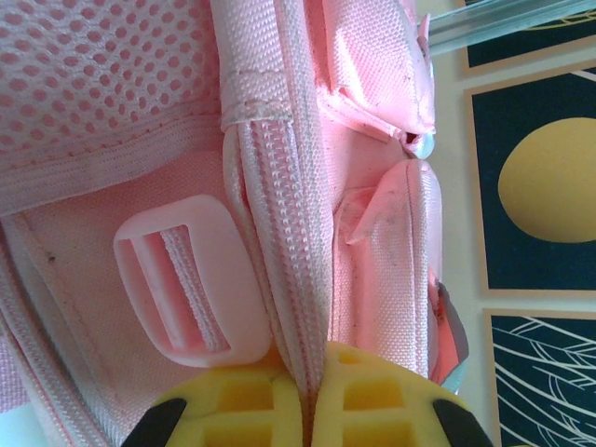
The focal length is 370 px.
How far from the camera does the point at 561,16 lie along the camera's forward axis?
1.662ft

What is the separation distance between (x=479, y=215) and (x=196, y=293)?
23.45 inches

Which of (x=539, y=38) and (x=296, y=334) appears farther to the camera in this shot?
(x=539, y=38)

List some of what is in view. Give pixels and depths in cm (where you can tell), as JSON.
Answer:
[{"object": "zipper ridge", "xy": [280, 233], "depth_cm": 6.9}, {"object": "student bag", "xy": [92, 92]}, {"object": "pink plastic buckle", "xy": [191, 278], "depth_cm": 7.3}]

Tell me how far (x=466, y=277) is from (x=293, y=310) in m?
0.598

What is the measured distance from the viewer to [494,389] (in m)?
0.587

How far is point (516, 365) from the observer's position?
0.570 meters

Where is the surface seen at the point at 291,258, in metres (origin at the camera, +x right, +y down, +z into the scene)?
(-0.001, 0.006, 0.069)

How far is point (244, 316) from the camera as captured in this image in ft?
0.238

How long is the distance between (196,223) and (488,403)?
26.91 inches

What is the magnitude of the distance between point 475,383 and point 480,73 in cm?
49.7

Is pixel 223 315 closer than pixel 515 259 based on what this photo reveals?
Yes

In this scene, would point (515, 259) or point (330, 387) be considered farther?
point (515, 259)

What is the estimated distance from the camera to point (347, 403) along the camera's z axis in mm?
68

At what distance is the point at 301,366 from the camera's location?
0.242ft

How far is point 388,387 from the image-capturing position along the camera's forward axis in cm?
6.9

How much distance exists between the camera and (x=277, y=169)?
0.223 feet

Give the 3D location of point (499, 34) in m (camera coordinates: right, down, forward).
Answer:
(0.304, -0.285, 0.544)
